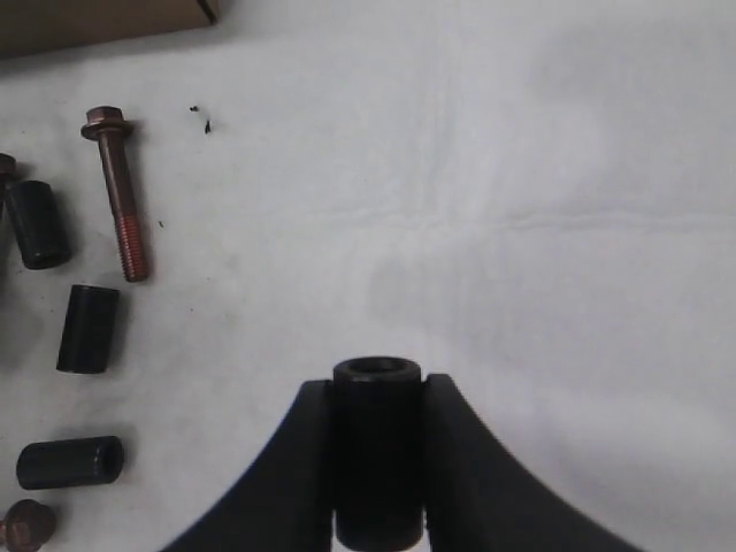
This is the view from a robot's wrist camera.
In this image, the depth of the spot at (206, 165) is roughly 24 cm.
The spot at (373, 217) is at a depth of 23 cm.
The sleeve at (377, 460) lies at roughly 10 cm from the camera.
